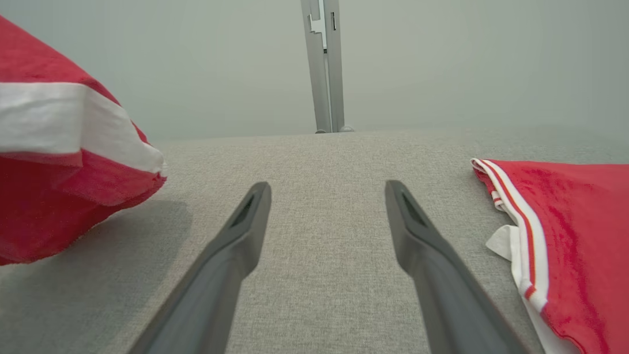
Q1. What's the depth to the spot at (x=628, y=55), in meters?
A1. I'd estimate 0.535 m.

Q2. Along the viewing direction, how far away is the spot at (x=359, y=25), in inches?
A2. Its depth is about 23.5 in.

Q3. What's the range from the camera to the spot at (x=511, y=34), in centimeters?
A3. The spot at (x=511, y=34) sits about 55.7 cm away.

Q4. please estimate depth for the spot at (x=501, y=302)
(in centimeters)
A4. It's roughly 18.4 cm from the lens.

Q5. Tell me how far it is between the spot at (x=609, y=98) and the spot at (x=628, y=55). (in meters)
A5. Somewhere around 0.093 m.

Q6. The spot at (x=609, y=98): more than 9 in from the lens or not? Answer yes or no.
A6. Yes.

